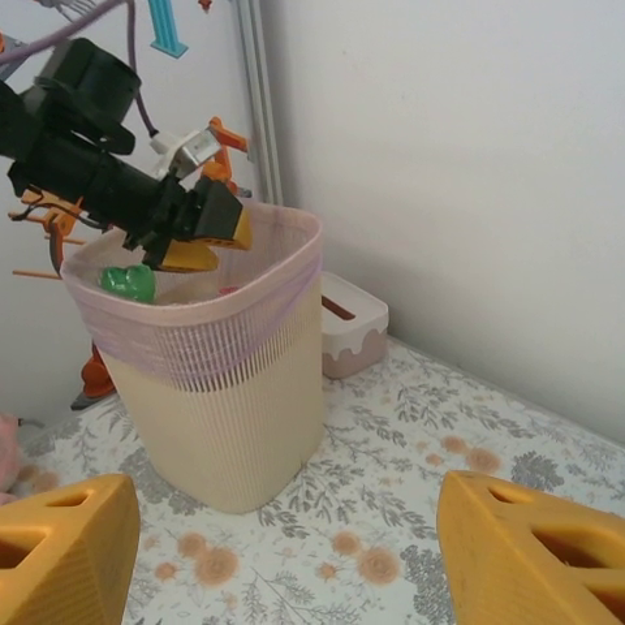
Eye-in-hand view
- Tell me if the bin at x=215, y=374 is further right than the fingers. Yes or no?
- no
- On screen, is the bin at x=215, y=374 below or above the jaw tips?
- above
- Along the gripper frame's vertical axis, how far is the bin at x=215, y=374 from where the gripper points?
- down: 195 mm
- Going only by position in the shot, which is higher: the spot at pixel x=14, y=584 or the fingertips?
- the fingertips
